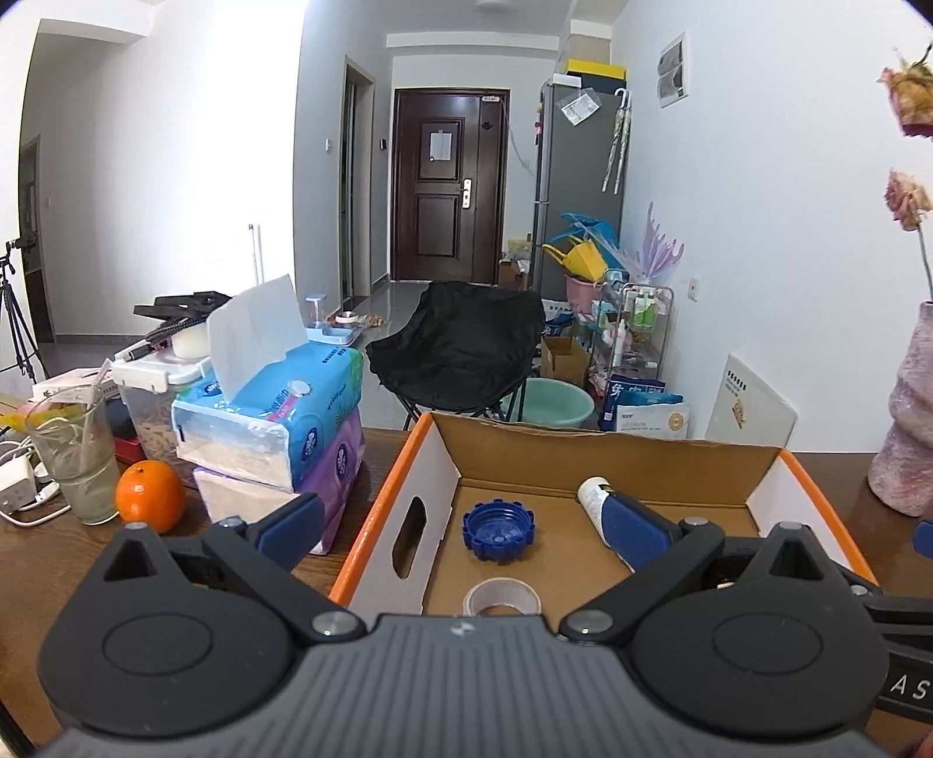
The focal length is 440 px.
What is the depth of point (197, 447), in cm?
25.8
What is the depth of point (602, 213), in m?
2.564
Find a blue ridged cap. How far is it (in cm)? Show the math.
Position in the image: (499, 529)
Edges: (462, 531), (535, 531)
Span in pixels = 535 − 462 = 73 px
True span ≈ 5.3 cm
Depth = focal length × true span / span in pixels = 440 × 5.3 / 73 = 31.9 cm
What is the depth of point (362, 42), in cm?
270.9
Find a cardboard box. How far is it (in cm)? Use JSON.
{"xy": [613, 455], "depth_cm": 34.5}
